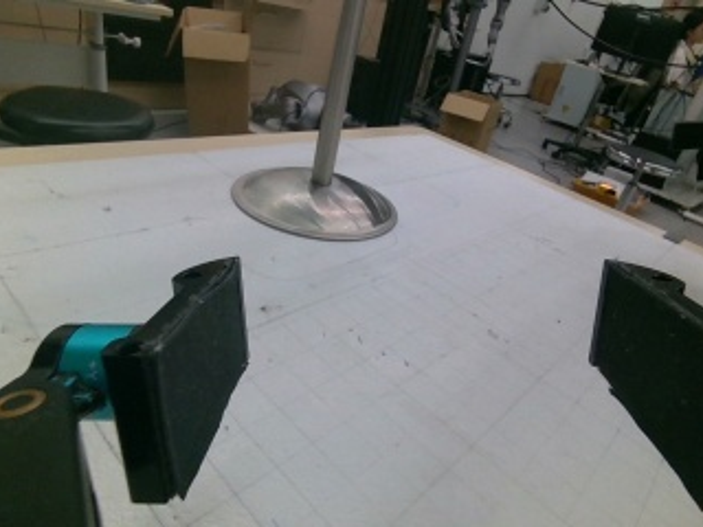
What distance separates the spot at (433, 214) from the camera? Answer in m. 0.47
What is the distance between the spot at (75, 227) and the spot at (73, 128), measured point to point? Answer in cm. 88
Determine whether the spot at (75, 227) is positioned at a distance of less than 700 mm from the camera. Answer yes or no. Yes.
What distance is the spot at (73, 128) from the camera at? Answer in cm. 105
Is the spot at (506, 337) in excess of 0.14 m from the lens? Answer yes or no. Yes.
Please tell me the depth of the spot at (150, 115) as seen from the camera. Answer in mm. 1198
